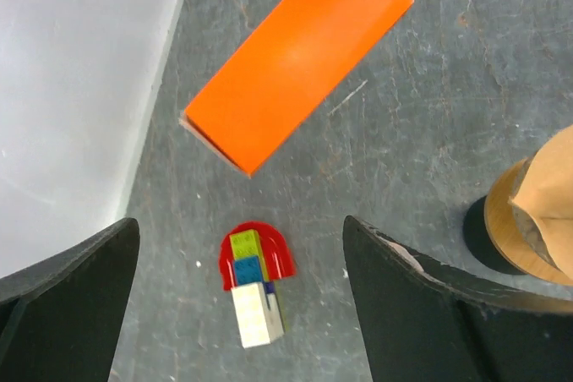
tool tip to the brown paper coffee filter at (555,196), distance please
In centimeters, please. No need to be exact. Around 25cm
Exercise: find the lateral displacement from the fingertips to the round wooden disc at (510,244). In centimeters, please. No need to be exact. Right 20cm
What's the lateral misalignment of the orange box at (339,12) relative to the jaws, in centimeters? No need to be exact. Right 5cm
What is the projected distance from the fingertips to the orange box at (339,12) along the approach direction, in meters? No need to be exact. Around 0.11m
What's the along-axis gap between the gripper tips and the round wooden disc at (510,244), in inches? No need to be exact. Around 2in
